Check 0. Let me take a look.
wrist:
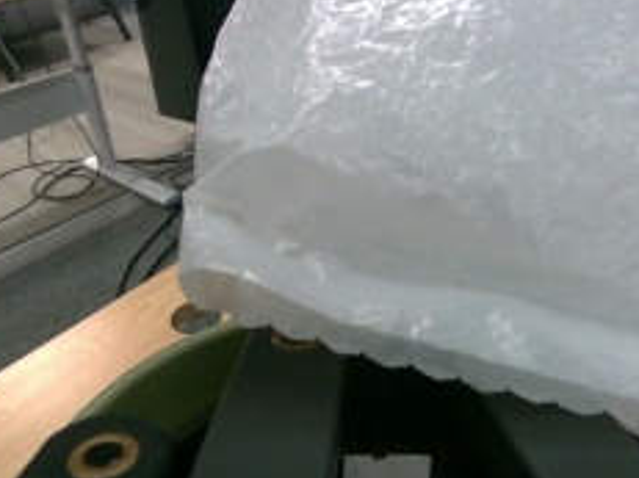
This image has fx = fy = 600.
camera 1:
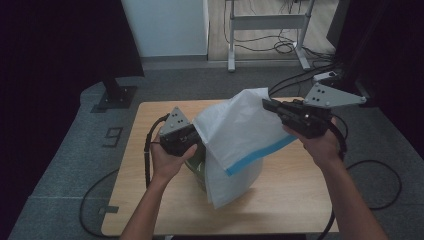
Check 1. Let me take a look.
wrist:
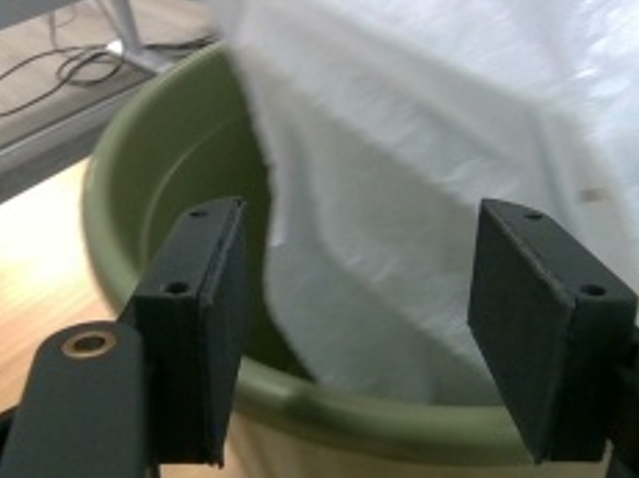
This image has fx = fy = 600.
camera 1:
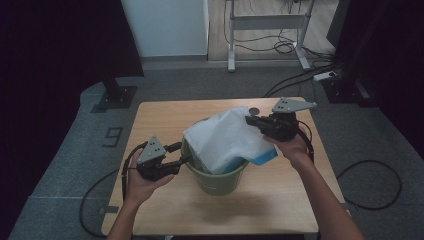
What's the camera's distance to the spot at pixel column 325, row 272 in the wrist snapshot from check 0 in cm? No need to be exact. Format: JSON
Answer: {"answer_cm": 8}
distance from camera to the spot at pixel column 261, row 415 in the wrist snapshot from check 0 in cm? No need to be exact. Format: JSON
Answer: {"answer_cm": 6}
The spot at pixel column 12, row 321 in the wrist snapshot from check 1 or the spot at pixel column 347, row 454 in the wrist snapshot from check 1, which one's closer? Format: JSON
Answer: {"answer": "spot at pixel column 347, row 454 in the wrist snapshot from check 1"}
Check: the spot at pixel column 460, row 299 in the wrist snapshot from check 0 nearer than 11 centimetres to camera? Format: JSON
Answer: {"answer": true}
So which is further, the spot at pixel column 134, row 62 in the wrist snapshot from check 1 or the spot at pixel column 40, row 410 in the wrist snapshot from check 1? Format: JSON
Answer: {"answer": "spot at pixel column 134, row 62 in the wrist snapshot from check 1"}
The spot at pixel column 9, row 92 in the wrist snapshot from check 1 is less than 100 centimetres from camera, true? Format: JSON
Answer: {"answer": false}
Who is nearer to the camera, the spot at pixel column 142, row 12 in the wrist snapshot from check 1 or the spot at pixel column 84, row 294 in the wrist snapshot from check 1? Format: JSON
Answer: {"answer": "spot at pixel column 84, row 294 in the wrist snapshot from check 1"}
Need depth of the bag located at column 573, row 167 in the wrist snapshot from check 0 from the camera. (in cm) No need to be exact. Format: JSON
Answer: {"answer_cm": 7}
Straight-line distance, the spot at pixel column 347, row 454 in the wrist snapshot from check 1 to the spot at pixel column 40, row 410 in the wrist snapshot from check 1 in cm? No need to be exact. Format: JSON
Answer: {"answer_cm": 9}
